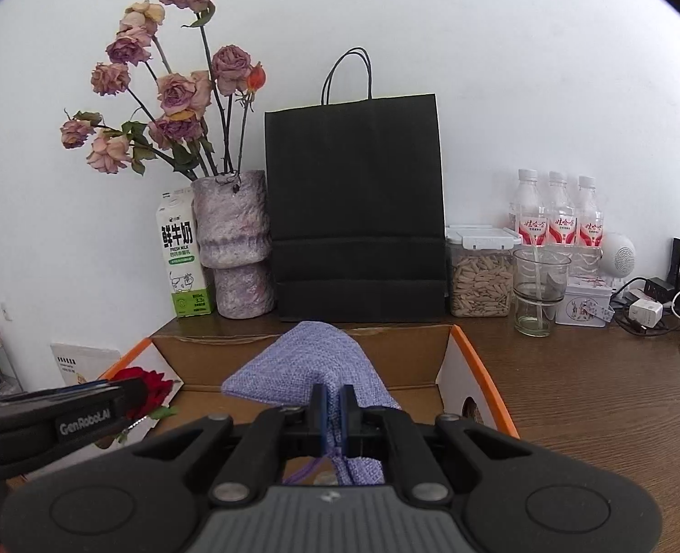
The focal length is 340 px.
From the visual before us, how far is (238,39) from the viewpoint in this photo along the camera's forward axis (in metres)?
0.520

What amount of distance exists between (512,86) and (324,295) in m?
0.492

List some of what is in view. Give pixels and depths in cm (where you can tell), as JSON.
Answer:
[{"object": "purple fabric pouch", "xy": [307, 369], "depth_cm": 16.2}, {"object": "cardboard box", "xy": [449, 361], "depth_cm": 31.2}, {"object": "glass", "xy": [539, 294]}, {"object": "red rose", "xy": [146, 387]}]

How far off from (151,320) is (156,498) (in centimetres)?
82.7

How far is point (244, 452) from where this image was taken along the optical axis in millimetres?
67

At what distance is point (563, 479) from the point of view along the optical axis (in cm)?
4.8

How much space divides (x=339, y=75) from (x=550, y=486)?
603 millimetres

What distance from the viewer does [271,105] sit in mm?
552

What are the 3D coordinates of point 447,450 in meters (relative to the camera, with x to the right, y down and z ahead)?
(0.027, 0.043, 0.074)

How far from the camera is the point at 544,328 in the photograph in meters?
0.413

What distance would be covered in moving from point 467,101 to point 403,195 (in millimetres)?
234

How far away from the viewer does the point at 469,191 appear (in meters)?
0.540

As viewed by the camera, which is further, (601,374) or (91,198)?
(91,198)

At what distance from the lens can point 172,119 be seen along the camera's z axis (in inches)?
14.87

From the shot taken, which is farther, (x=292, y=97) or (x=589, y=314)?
(x=292, y=97)

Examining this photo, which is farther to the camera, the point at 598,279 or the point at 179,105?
the point at 598,279

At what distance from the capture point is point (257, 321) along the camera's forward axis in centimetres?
55.0

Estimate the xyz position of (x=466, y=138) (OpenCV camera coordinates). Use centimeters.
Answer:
(21.4, -23.8, 51.5)
